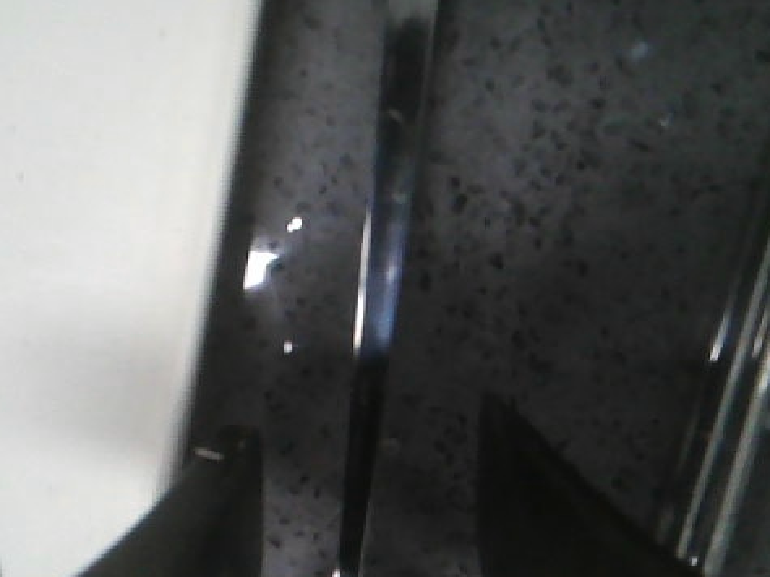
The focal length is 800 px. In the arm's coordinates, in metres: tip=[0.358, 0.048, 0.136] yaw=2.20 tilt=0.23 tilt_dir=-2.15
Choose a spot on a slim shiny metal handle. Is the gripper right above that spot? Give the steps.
Slim shiny metal handle: pixel (375, 290)
Going straight down, the gripper lands at: (388, 424)
Error right in the picture ≈ -0.002 m
Error up in the picture ≈ 0.024 m
Picture right, in the arm's axes = (cos(yaw), sin(yaw)) = (cos(2.20), sin(2.20)) = (-0.589, 0.808)
Picture up, in the arm's axes = (-sin(yaw), cos(yaw)) = (-0.808, -0.589)
Move = error right · picture right + error up · picture up = -0.002 · (-0.589, 0.808) + 0.024 · (-0.808, -0.589) = (-0.018, -0.016) m
Target = tip + move = (0.358, 0.048) + (-0.018, -0.016) = (0.340, 0.032) m
Length of the move = √((-0.018)² + (-0.016)²) = 0.024 m
Lined up (within 0.02 m)? 0.024 ≥ 0.02, so no
